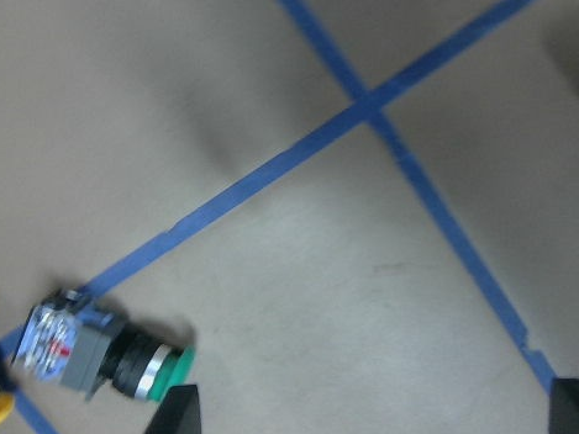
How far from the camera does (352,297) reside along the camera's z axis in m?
0.30

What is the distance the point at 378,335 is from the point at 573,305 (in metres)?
0.11

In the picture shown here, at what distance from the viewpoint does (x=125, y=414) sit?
31.9cm

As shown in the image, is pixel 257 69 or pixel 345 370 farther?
pixel 345 370

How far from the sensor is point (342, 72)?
0.915ft

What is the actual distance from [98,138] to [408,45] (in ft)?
0.53

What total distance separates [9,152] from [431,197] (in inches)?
8.38

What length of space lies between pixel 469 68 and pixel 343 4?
0.07 meters

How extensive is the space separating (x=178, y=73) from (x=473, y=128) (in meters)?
0.15

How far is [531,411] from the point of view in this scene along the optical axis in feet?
1.03

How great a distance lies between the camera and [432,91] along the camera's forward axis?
279 millimetres

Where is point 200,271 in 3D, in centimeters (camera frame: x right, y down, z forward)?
(-4.6, 2.8, 30.2)

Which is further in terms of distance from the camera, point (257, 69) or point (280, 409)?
point (280, 409)

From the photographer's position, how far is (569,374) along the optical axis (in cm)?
30.8

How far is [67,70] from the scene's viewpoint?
283mm

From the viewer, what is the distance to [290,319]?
30.6 centimetres

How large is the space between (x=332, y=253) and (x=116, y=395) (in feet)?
0.46

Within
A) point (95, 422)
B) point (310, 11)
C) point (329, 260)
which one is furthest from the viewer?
point (95, 422)

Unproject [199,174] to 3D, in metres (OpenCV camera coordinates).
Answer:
(-0.045, -0.022, 0.291)

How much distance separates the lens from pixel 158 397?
11.11 inches

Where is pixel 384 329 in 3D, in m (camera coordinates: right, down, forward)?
(0.051, 0.060, 0.306)

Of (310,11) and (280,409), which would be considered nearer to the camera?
(310,11)

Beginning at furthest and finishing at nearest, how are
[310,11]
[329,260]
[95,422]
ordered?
[95,422] → [329,260] → [310,11]
